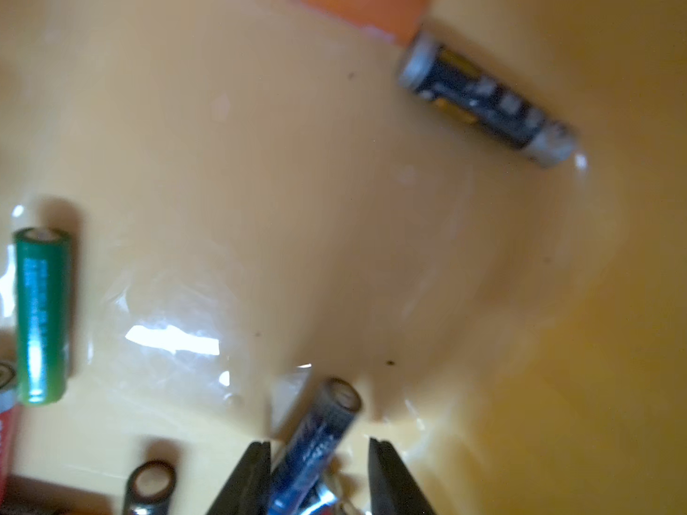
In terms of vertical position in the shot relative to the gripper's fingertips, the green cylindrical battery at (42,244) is further up.
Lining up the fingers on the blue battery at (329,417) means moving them 0.4 cm to the right and 1.6 cm up.
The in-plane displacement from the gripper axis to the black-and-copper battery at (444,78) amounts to 2.5 cm to the right and 9.3 cm up.
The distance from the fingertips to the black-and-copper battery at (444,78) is 9.7 cm.
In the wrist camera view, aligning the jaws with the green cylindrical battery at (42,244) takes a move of 5.8 cm to the left and 6.4 cm up.
